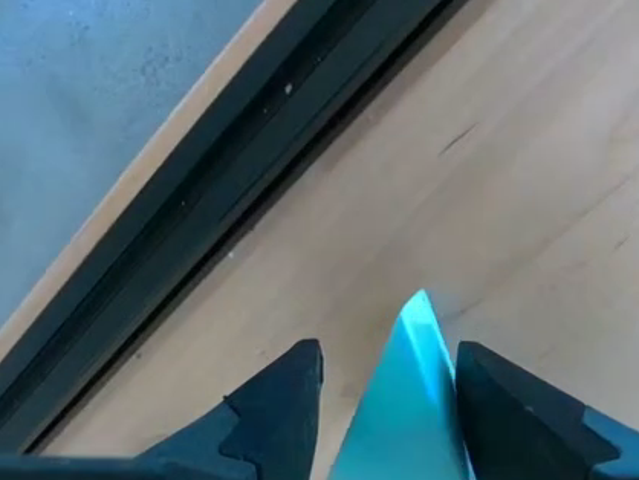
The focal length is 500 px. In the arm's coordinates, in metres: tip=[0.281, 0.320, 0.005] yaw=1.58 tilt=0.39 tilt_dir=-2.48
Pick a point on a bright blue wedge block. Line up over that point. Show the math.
Bright blue wedge block: pixel (393, 413)
Where the gripper would land: (389, 366)
Gap right in the picture ≈ 0.002 m
Gap up in the picture ≈ -0.007 m
Picture right, in the arm's axes = (cos(yaw), sin(yaw)) = (cos(1.58), sin(1.58)) = (-0.009, 1.000)
Picture up, in the arm's axes = (-sin(yaw), cos(yaw)) = (-1.000, -0.009)
Move = gap right * picture right + gap up * picture up = 0.002 * (-0.009, 1.000) + (-0.007) * (-1.000, -0.009) = (0.007, 0.002) m
New position = tip + move = (0.281, 0.320) + (0.007, 0.002) = (0.288, 0.322) m
Length of the move = sqrt(0.007^2 + 0.002^2) = 0.007 m
Lined up already (within 0.02 m)? 0.007 < 0.02, so yes
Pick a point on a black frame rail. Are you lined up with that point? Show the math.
Black frame rail: pixel (231, 168)
Where the gripper would land: (389, 366)
Gap right in the picture ≈ -0.034 m
Gap up in the picture ≈ 0.044 m
Picture right, in the arm's axes = (cos(yaw), sin(yaw)) = (cos(1.58), sin(1.58)) = (-0.009, 1.000)
Picture up, in the arm's axes = (-sin(yaw), cos(yaw)) = (-1.000, -0.009)
Move = gap right * picture right + gap up * picture up = -0.034 * (-0.009, 1.000) + 0.044 * (-1.000, -0.009) = (-0.044, -0.034) m
New position = tip + move = (0.281, 0.320) + (-0.044, -0.034) = (0.237, 0.286) m
Length of the move = sqrt((-0.044)^2 + (-0.034)^2) = 0.056 m
Lined up (within 0.02 m)? 0.056 >= 0.02, so no
